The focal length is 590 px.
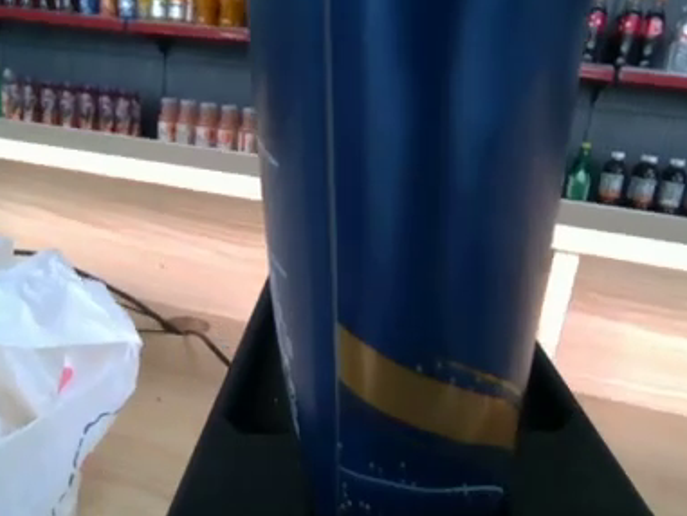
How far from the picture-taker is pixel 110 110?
6.503 feet

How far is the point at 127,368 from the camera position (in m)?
0.33

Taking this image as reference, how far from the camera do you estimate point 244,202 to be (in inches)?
21.50

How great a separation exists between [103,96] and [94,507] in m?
1.91

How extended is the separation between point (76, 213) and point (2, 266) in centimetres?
25.3

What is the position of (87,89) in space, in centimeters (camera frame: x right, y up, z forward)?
(-86.1, 56.7, 197.5)

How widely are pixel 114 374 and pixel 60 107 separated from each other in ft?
6.42

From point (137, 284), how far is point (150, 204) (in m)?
0.09

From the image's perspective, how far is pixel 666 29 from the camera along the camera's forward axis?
171.4cm

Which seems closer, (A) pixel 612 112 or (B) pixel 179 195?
(B) pixel 179 195

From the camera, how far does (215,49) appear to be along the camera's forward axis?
2.07m

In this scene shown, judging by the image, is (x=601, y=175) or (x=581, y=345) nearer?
(x=581, y=345)

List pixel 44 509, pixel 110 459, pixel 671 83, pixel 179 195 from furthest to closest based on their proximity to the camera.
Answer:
pixel 671 83
pixel 179 195
pixel 110 459
pixel 44 509

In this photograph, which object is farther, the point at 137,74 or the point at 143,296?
the point at 137,74

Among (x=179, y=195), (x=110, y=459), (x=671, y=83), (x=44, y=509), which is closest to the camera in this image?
(x=44, y=509)

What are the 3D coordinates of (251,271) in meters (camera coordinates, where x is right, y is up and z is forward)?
(-0.090, -0.014, 0.575)

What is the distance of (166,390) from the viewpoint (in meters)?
0.46

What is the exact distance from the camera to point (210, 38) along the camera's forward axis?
2.06m

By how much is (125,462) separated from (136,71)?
2039 mm

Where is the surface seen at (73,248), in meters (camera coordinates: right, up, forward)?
(-0.288, 0.010, 0.620)

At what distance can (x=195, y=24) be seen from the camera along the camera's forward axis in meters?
1.92

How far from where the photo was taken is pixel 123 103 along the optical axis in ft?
6.48

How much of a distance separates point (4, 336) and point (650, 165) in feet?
6.10
